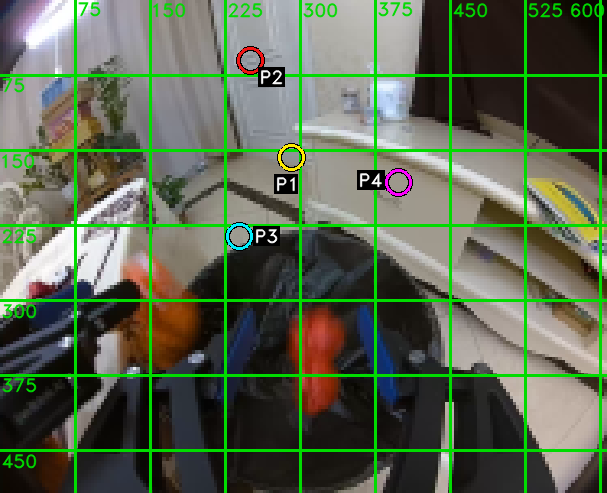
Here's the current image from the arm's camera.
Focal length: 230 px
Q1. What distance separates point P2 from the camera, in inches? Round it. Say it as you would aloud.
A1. forty-eight inches

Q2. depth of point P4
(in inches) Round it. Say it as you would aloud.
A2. twenty-four inches

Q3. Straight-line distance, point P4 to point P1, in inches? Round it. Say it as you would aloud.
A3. forty-eight inches

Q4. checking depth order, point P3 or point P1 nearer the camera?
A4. point P3

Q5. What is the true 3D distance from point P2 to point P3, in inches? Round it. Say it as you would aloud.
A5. fifty-one inches

